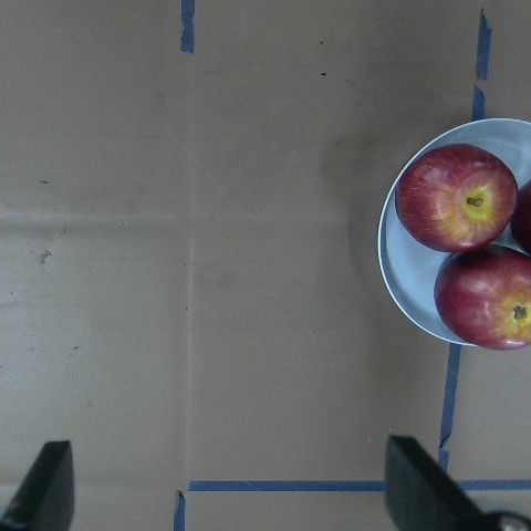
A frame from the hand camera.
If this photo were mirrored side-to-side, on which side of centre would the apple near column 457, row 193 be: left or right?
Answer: left
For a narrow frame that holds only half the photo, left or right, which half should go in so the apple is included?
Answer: right
